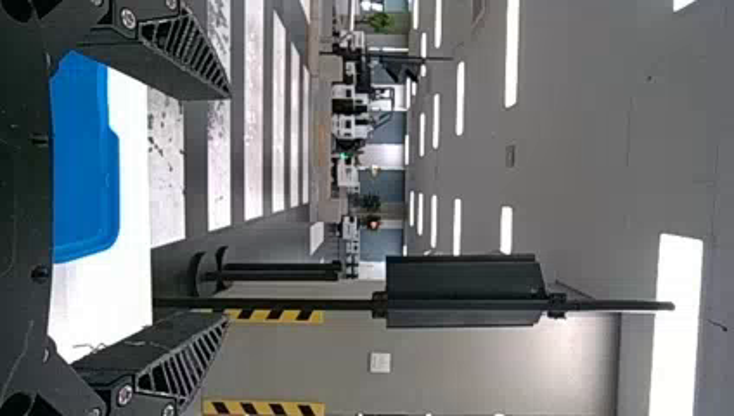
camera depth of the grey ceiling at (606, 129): 259.0 cm.
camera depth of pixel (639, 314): 224.4 cm.
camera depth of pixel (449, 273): 171.3 cm.
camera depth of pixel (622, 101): 243.0 cm.
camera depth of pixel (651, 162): 215.3 cm.
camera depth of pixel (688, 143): 189.9 cm.
